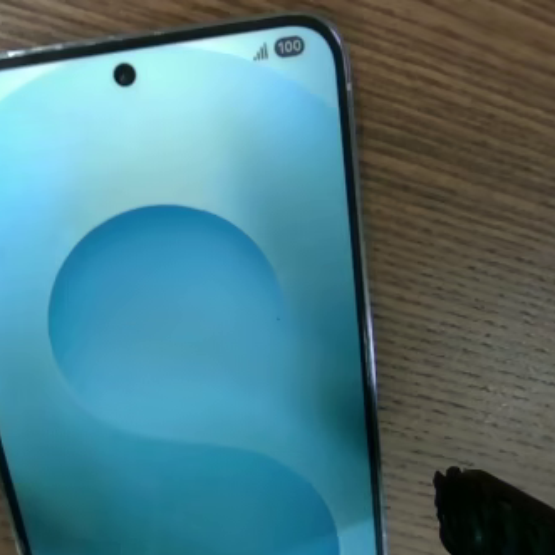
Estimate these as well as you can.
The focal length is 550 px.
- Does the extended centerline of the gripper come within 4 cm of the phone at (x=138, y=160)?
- no
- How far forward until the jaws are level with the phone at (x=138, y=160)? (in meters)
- approx. 0.020 m
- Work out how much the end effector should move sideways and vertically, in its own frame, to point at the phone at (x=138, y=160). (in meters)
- 0.010 m to the left; 0.054 m up
